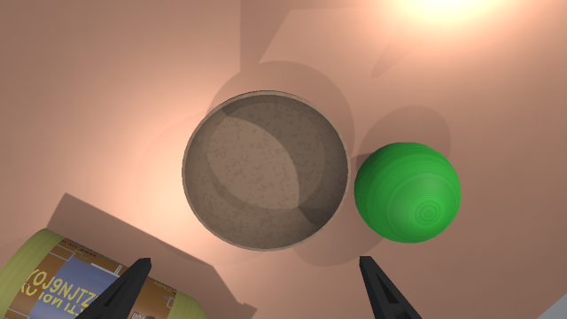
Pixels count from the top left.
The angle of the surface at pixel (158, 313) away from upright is 27 degrees.
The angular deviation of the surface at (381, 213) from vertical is 42 degrees.
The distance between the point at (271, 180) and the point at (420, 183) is 10.4 cm.
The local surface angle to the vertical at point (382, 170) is 25 degrees.
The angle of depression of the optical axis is 73 degrees.
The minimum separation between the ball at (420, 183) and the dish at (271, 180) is 0.5 cm.
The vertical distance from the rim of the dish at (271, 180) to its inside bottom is 3.2 cm.
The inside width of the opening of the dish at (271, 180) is 10.3 cm.
